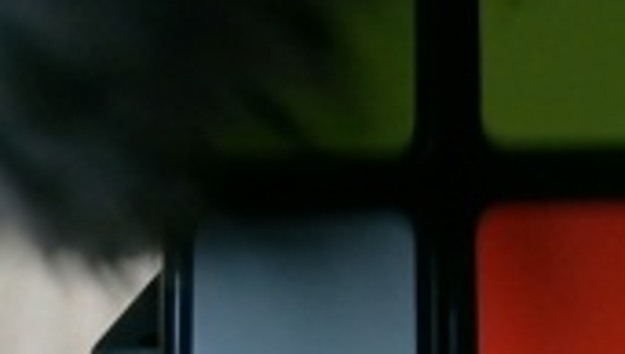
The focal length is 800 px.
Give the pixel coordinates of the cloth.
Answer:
(31,45)

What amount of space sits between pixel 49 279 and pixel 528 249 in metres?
0.165

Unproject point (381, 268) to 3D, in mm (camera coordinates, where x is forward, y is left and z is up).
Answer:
(68, -6, -8)

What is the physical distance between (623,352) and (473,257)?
1.5cm

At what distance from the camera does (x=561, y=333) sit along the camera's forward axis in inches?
2.48

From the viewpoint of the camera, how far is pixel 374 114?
6.9cm

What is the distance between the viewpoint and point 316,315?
68 millimetres

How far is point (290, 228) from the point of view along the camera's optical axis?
70 mm

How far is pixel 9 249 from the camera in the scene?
0.217m

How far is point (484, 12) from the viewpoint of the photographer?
0.067m

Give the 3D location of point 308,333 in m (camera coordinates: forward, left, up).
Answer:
(0.068, 0.000, -0.013)

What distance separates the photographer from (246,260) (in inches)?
2.77

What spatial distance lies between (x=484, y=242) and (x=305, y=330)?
17 millimetres

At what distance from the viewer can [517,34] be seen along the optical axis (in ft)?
0.219
